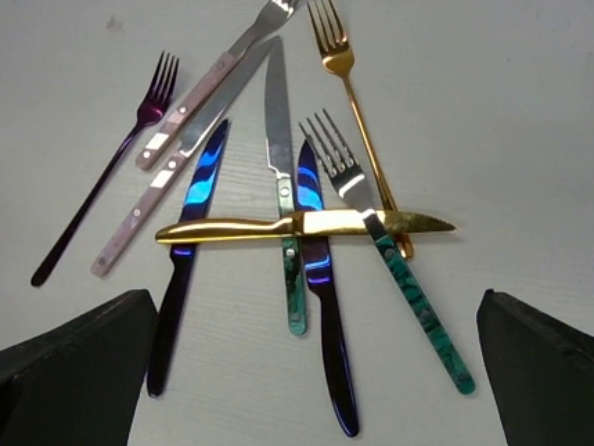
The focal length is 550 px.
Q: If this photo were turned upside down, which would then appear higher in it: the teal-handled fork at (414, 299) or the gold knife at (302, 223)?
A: The teal-handled fork.
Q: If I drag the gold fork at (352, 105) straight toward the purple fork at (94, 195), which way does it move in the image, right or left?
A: Left.
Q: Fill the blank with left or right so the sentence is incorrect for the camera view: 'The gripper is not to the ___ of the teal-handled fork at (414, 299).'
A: Left.
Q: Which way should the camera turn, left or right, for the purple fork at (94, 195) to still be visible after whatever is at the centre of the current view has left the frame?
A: Left.
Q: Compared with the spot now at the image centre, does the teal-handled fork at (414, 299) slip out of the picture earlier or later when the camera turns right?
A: Later.
